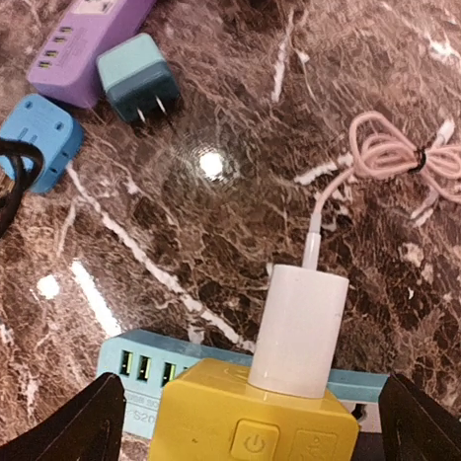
Operator: Was the camera aimed too far right to have the plug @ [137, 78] centred?
Robot: Yes.
Operator: If the purple power strip were nudged toward the picture's centre line, which way would it travel, left or right?
Robot: Right.
